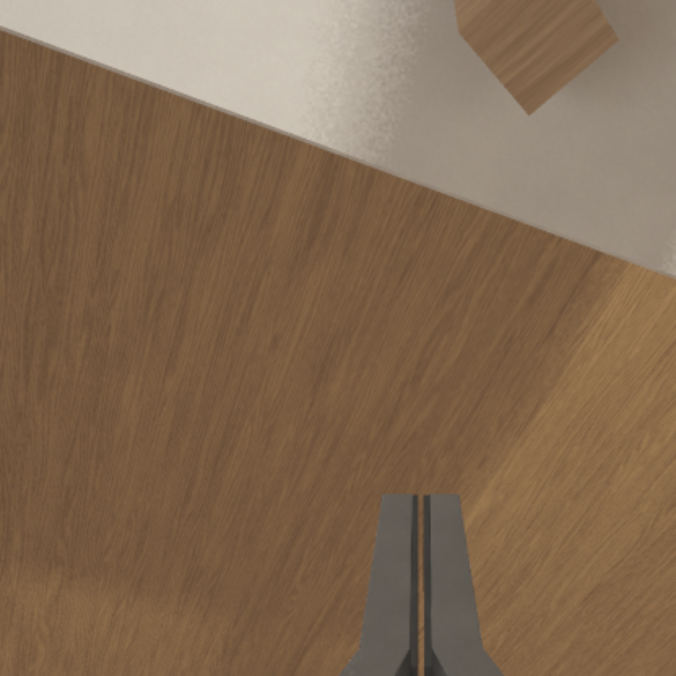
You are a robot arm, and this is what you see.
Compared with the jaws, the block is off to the right.
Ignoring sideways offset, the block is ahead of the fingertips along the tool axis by 110 mm.
